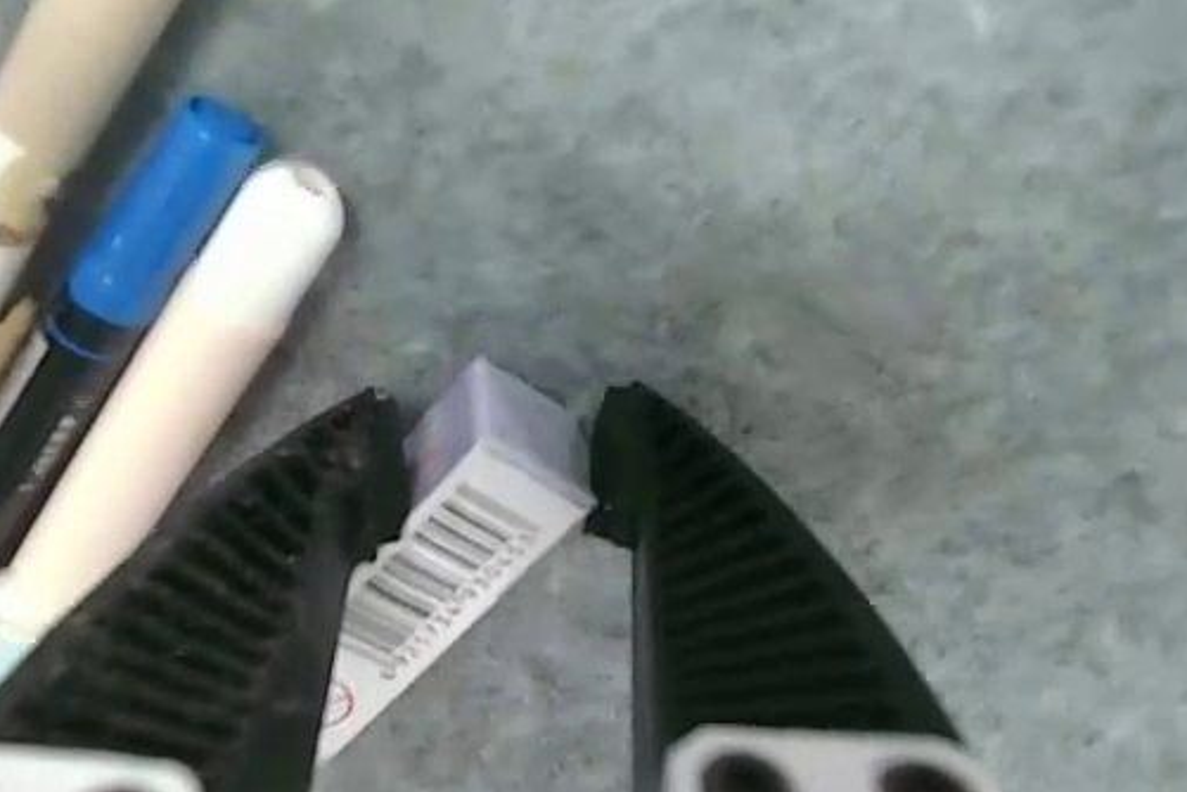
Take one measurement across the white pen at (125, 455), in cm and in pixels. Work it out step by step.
True size ≈ 1.2 cm
Edges: (91, 432), (175, 489)
Apparent size = sqrt((175 - 91)^2 + (489 - 432)^2) = 102 px
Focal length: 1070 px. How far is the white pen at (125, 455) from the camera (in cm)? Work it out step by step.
Distance = focal length * true size / apparent size = 1070 * 1.2 / 102 = 12.6 cm
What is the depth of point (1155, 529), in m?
0.130
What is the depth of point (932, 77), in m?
0.109
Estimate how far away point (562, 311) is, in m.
0.123
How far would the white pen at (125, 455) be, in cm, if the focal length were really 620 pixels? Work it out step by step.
Distance = focal length * true size / apparent size = 620 * 1.2 / 102 = 7.3 cm
